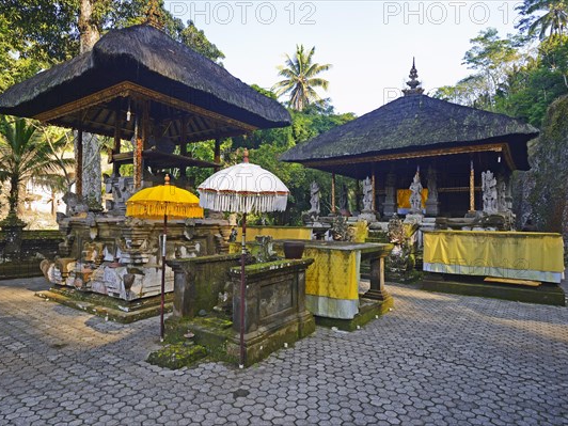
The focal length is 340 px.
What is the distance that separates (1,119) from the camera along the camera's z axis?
54.6 ft

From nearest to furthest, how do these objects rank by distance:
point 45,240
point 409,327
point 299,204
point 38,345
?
point 38,345, point 409,327, point 45,240, point 299,204

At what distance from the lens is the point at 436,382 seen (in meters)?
3.99

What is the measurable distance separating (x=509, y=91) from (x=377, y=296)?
130ft

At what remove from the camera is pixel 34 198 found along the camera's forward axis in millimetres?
34074

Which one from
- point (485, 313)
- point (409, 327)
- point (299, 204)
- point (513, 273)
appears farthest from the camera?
point (299, 204)

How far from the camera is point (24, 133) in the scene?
14352mm

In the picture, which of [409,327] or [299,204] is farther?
[299,204]

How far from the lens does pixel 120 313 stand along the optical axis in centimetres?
656

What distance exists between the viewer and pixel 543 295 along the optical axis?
833cm

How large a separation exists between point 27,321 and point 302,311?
5151 mm

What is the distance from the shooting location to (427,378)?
4101mm

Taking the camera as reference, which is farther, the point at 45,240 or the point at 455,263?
the point at 45,240

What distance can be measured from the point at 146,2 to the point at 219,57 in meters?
7.92

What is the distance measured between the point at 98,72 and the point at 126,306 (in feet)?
16.2

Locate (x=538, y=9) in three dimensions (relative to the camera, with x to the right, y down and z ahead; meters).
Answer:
(24.56, -19.70, 33.93)

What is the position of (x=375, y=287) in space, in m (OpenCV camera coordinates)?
(1.93, 1.59, 7.37)

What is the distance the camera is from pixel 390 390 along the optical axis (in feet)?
12.4

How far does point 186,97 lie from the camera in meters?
8.55

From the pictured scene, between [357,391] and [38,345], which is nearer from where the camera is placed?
[357,391]

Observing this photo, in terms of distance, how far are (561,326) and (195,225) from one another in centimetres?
778

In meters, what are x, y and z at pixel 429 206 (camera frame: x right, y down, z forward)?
(7.34, -0.33, 17.58)

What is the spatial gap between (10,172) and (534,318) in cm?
1972
